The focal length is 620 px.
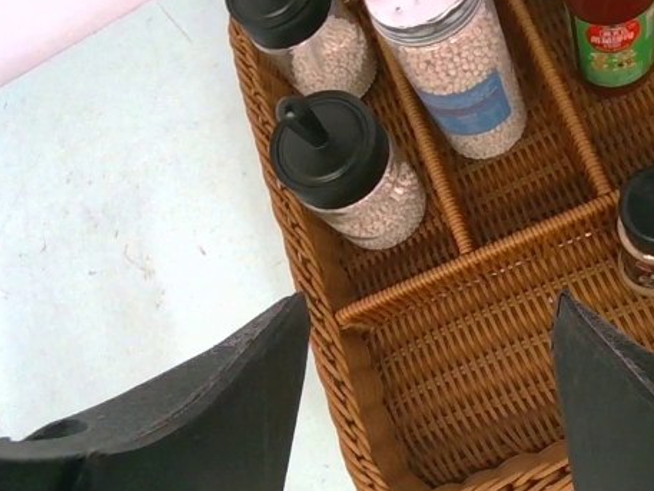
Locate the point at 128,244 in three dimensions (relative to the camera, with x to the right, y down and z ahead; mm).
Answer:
(-157, -1, 536)

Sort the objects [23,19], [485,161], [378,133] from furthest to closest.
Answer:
1. [23,19]
2. [485,161]
3. [378,133]

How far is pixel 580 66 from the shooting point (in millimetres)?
366

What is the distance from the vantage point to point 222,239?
0.496 meters

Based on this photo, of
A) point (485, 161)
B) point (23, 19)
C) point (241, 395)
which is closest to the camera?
point (241, 395)

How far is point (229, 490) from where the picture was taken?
0.095 metres

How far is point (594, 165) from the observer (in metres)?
0.324

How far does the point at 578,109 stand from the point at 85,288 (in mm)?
410

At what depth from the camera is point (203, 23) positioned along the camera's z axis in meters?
0.575

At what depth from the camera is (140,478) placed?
0.068m

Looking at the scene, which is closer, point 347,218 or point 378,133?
point 378,133

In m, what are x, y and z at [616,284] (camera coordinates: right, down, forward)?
(0.175, 0.024, 0.350)

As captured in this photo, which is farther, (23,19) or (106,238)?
(23,19)

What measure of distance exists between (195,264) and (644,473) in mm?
443

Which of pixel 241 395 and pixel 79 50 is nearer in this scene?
pixel 241 395

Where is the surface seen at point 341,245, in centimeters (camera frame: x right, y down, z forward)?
(1.2, 0.0, 43.3)

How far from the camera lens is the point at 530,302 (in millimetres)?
370

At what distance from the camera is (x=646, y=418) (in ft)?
0.262

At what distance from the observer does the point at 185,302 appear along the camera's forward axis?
494 millimetres

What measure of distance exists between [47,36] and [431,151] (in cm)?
43.8

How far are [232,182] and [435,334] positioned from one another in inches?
8.40

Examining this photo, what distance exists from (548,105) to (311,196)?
6.68 inches

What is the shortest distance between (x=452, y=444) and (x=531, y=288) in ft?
0.349
